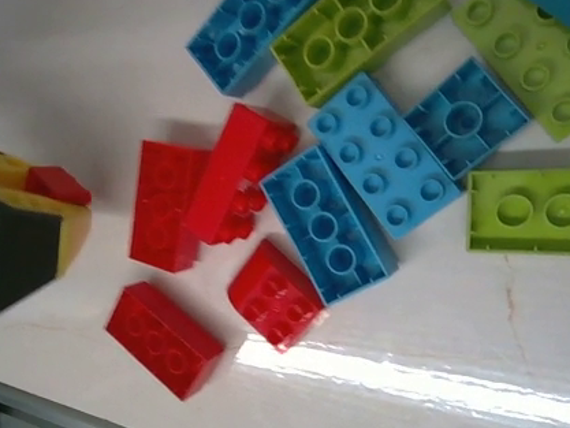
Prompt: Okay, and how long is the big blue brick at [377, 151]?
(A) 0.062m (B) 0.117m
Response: (A)

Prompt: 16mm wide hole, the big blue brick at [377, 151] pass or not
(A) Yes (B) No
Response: (B)

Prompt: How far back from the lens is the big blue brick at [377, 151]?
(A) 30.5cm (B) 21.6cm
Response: (B)

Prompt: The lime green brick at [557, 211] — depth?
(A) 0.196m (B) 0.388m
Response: (A)

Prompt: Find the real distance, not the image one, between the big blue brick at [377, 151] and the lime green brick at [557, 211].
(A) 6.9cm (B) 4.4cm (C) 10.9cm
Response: (A)

